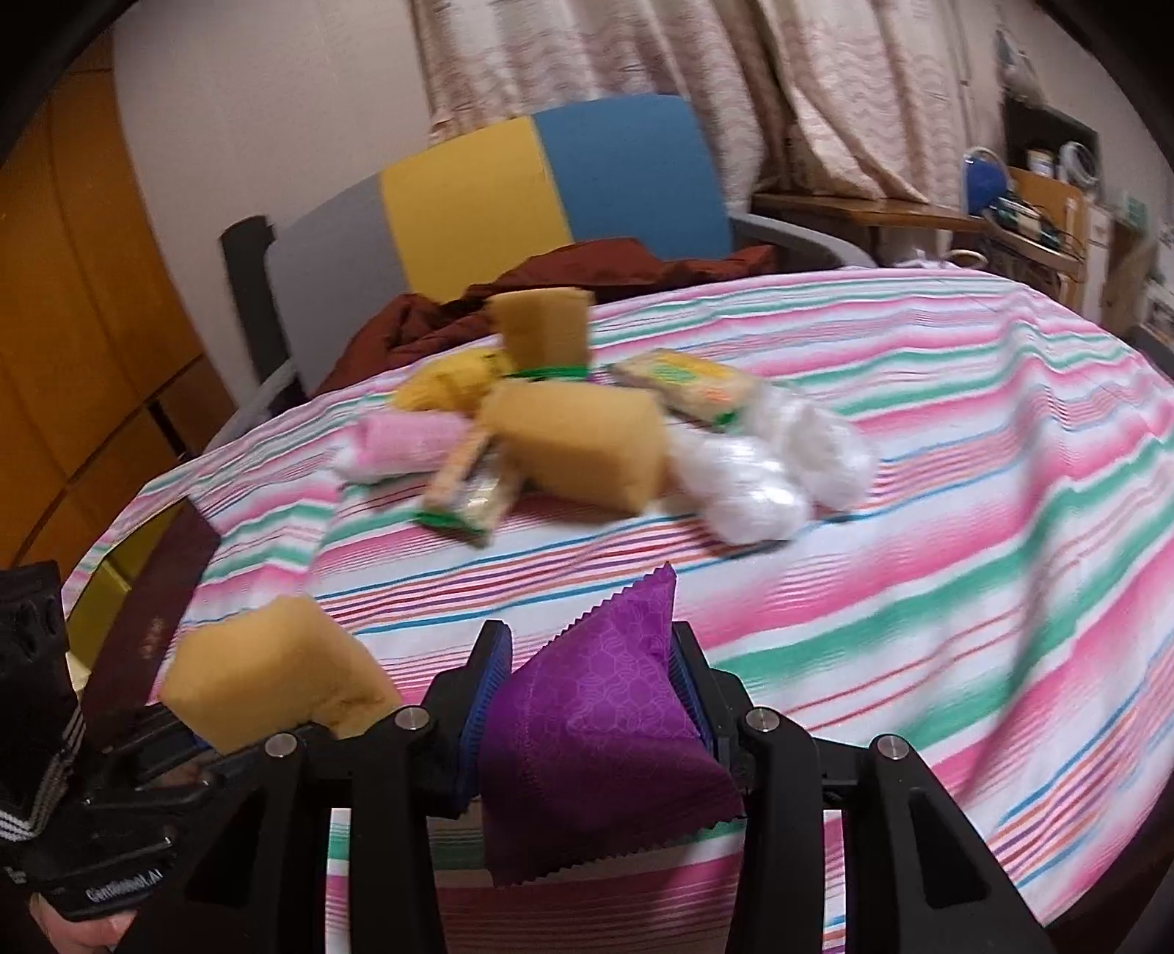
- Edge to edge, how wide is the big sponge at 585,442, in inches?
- 2.9 inches
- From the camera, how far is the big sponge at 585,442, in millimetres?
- 174 millimetres
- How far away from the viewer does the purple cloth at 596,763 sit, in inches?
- 2.8 inches
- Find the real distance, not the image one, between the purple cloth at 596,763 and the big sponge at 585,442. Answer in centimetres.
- 12.5 centimetres
